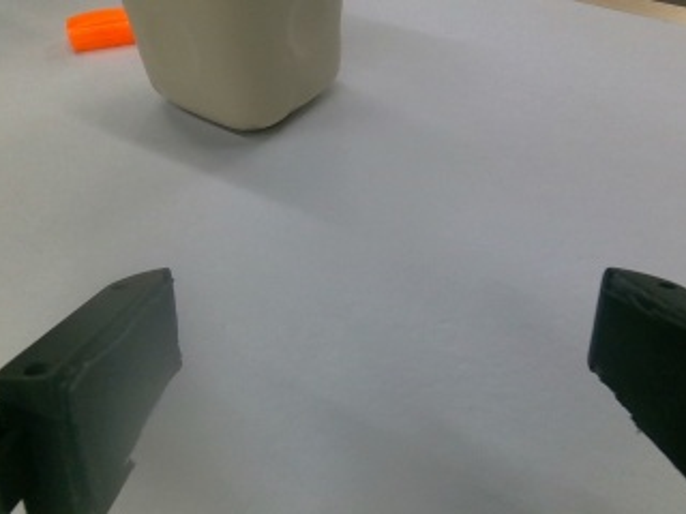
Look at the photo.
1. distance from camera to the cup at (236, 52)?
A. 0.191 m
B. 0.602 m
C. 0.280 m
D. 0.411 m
A.
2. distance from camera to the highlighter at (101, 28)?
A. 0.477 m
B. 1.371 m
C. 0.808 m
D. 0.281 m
D.
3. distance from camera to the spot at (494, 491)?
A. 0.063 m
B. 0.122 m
B.
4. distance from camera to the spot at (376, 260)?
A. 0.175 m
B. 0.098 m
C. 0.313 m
A.
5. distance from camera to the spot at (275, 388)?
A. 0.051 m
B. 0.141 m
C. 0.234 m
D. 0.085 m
B.
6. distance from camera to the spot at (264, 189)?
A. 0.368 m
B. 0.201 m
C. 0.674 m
B.
